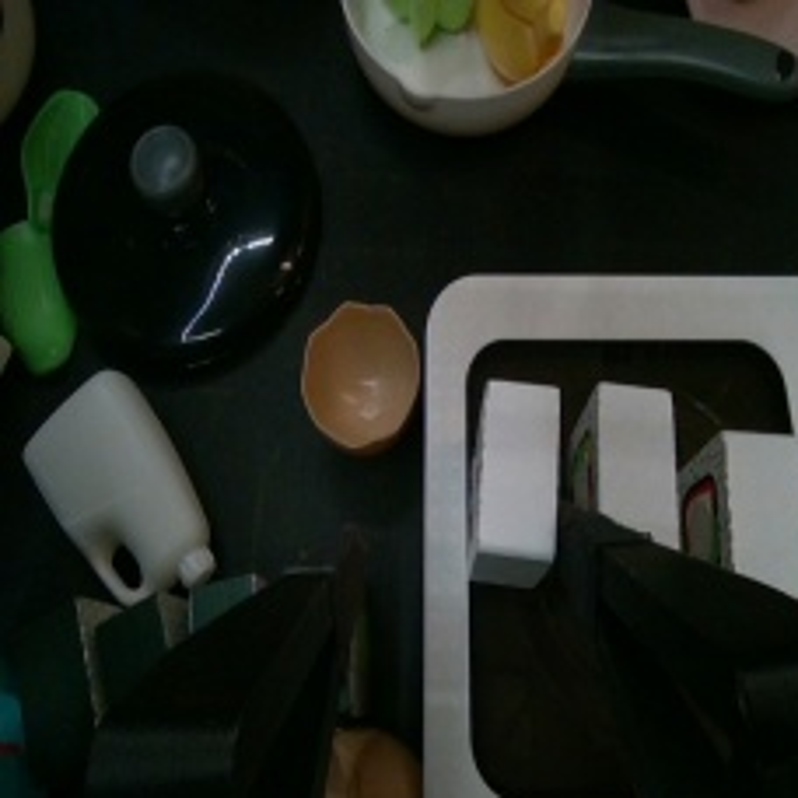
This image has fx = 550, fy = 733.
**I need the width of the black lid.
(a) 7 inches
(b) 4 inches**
b

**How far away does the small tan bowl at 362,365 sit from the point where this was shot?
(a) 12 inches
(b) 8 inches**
b

